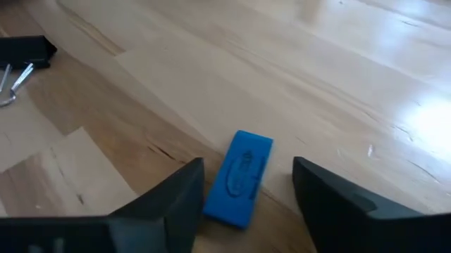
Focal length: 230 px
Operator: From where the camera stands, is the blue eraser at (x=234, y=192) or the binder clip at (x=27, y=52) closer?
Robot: Should be the blue eraser.
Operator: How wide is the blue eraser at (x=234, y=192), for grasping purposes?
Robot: Close to 0.7 in.
